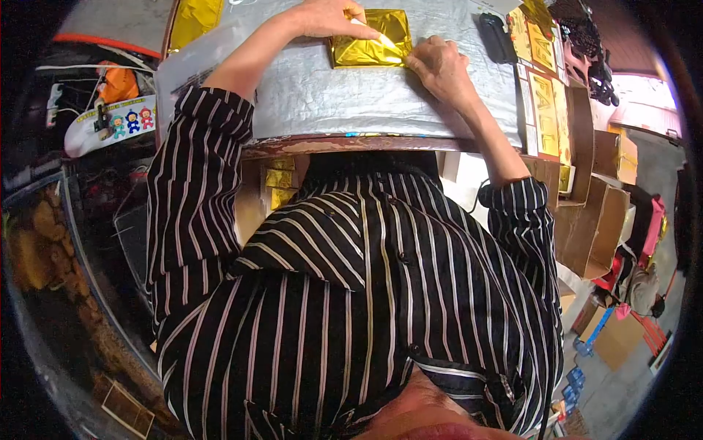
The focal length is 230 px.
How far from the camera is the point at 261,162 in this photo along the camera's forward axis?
981mm

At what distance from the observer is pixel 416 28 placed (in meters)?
0.27

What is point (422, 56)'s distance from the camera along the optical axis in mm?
258

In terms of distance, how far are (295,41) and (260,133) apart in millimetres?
171

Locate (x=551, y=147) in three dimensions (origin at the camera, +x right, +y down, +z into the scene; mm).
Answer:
(408, -144, 292)

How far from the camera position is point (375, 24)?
0.26 metres

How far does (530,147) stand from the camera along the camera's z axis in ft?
0.97

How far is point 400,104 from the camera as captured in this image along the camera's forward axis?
31.7 cm

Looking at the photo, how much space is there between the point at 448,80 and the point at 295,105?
231 millimetres

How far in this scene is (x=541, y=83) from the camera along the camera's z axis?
26.0cm

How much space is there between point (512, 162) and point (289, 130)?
0.33 metres

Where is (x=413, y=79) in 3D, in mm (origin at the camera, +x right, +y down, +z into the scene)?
(104, -218, 294)

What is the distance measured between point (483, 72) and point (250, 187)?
3.288 ft

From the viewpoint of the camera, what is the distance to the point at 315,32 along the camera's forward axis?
20.6cm

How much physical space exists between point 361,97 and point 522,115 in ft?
0.99

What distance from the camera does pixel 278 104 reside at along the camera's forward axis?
1.039 ft

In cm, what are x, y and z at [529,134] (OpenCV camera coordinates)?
(33.8, -15.7, 29.1)

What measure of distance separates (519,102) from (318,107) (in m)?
0.37
